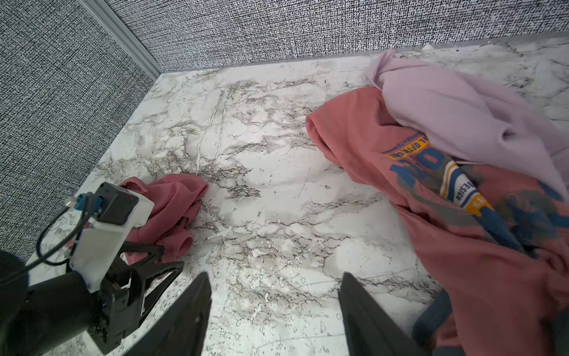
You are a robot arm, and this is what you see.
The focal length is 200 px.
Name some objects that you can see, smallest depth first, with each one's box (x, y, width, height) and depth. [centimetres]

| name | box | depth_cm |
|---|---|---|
| red cloth | [306, 88, 263, 268] | 12.9 |
| red cloth | [120, 174, 88, 90] | 32.9 |

